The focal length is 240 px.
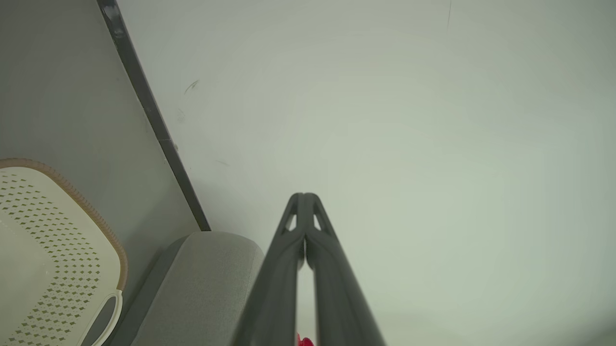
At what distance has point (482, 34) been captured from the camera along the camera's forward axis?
610mm

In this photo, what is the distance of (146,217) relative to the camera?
0.78 meters

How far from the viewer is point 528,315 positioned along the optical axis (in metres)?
1.23

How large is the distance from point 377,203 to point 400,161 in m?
0.19

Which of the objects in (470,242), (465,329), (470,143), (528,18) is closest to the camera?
(528,18)

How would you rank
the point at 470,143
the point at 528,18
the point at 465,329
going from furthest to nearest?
the point at 465,329
the point at 470,143
the point at 528,18

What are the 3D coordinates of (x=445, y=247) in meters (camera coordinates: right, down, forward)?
(0.612, 0.285, 1.028)

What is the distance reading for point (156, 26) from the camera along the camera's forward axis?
0.60 meters

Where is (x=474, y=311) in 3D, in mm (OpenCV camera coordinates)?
(921, 711, 1255)

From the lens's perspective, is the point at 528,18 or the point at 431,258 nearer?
the point at 528,18

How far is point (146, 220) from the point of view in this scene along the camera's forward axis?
77.6 centimetres

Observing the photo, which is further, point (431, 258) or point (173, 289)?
point (431, 258)

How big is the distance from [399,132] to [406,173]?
0.16 meters

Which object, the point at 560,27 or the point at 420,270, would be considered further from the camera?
the point at 420,270

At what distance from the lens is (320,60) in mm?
663

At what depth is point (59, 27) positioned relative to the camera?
19.04 inches

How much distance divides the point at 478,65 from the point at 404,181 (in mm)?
419

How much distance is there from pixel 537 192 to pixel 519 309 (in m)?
0.84

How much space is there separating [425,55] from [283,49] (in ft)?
1.33

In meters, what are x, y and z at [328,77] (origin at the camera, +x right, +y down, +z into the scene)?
(0.060, -0.315, 0.688)

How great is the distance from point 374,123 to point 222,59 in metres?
0.49

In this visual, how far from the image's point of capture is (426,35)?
63.3 centimetres

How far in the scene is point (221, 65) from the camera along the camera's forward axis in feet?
2.16
